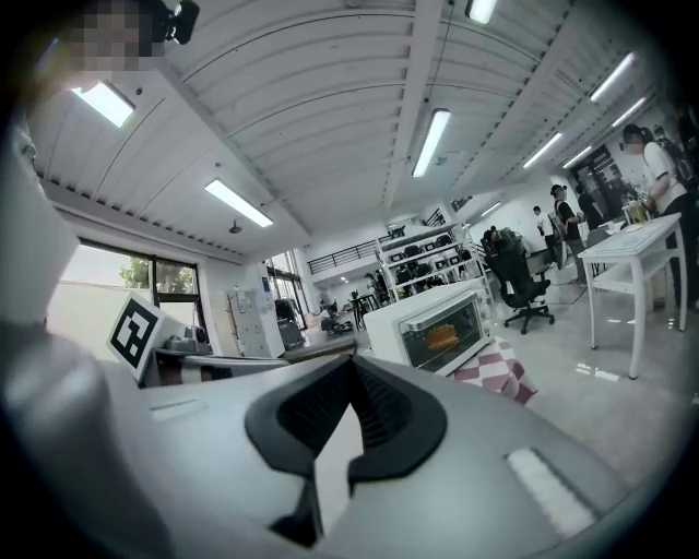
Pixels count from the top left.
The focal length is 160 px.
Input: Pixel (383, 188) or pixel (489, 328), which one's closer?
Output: Pixel (489, 328)
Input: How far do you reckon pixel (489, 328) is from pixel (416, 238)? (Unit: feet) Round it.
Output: About 10 ft
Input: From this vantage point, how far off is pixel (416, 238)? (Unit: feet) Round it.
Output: About 10 ft
